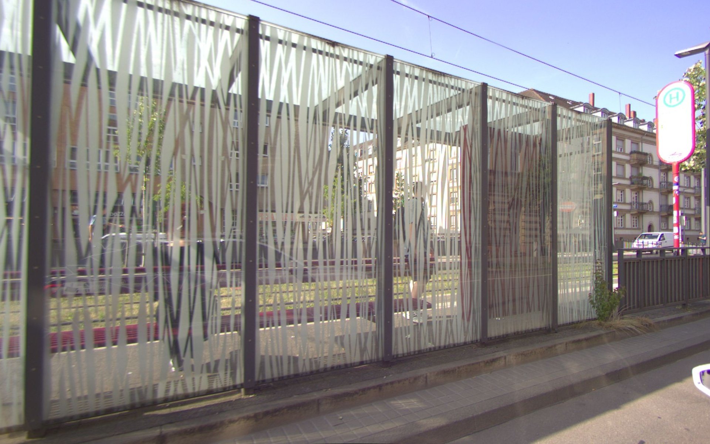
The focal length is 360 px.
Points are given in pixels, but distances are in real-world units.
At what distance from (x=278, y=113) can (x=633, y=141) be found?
6174 centimetres

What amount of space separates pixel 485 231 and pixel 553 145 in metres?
1.38

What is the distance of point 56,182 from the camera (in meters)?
2.10

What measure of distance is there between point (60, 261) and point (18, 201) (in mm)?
378

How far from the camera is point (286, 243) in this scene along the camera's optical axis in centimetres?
283

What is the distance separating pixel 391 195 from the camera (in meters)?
3.26

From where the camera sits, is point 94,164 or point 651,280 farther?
point 651,280

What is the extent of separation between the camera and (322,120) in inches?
115

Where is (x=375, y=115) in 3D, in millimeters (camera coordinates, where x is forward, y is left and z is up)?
(3307, -162, 953)

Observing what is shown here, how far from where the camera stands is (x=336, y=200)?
2905 millimetres

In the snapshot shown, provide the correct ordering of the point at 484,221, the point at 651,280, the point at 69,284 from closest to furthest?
the point at 484,221, the point at 651,280, the point at 69,284

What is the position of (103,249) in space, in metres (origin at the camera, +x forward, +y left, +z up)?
(2.22, 1.55, -0.15)

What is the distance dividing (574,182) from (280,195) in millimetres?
3867

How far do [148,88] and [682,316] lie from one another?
7407 mm

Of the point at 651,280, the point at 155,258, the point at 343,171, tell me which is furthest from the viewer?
the point at 651,280

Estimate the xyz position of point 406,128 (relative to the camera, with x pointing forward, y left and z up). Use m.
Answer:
(3.21, -0.43, 0.81)

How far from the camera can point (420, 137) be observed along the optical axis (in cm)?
343

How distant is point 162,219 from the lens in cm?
254

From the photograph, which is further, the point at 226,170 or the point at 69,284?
the point at 69,284

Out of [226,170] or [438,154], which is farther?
[438,154]

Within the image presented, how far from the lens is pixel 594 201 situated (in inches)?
192

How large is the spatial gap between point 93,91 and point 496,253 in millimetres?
3853

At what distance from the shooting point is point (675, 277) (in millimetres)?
5785
